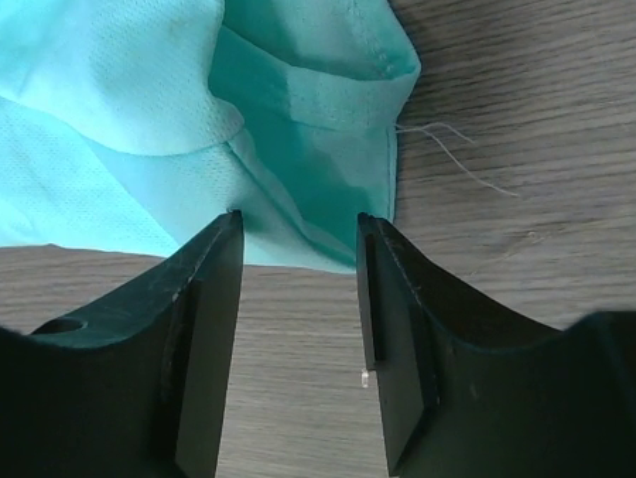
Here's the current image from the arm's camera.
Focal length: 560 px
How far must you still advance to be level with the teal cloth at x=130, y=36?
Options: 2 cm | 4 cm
4 cm
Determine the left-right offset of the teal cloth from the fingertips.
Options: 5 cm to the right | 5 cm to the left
5 cm to the left
